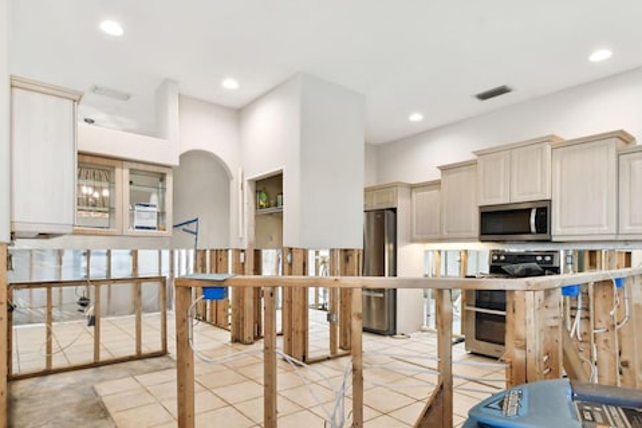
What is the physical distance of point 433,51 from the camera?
12.2 feet

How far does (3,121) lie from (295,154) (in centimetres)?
239

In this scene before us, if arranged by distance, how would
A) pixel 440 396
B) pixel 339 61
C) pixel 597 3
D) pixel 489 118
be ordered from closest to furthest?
pixel 440 396, pixel 597 3, pixel 339 61, pixel 489 118

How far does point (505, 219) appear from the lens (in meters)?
4.33

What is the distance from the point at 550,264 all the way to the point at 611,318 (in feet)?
7.56

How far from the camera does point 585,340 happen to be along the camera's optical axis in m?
2.10

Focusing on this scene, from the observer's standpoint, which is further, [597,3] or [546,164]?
[546,164]

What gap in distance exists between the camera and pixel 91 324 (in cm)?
402

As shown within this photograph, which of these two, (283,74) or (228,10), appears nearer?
(228,10)

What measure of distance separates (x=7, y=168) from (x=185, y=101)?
2612 millimetres

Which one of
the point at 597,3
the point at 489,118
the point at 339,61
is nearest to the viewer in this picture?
the point at 597,3

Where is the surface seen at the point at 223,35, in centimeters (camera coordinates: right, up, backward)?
(-86, 154, -342)

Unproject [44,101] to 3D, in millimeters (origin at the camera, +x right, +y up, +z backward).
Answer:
(-1759, 708, -2423)

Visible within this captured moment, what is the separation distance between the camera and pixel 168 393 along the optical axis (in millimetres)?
3104

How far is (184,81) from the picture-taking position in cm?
423

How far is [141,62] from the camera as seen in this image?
12.6 feet

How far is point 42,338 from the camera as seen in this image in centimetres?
476

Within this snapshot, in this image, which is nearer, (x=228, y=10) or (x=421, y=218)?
(x=228, y=10)

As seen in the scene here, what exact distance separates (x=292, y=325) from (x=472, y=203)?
2.62 meters

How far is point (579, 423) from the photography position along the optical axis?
2.82ft

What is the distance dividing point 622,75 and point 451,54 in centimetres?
181

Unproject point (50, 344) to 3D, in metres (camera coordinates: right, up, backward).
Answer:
(-2.68, -1.29, -3.59)

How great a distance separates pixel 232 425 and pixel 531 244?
12.1 feet
